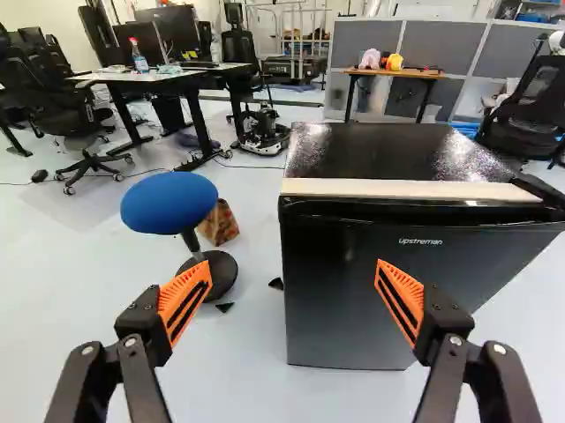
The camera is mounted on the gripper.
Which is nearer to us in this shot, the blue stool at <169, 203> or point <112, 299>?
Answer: the blue stool at <169, 203>
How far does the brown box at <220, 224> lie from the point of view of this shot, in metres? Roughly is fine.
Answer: 1.22m
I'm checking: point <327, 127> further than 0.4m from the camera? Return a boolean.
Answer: true
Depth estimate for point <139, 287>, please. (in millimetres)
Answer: 1101mm
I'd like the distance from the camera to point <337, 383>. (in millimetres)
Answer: 785mm
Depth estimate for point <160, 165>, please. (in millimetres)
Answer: 2215mm
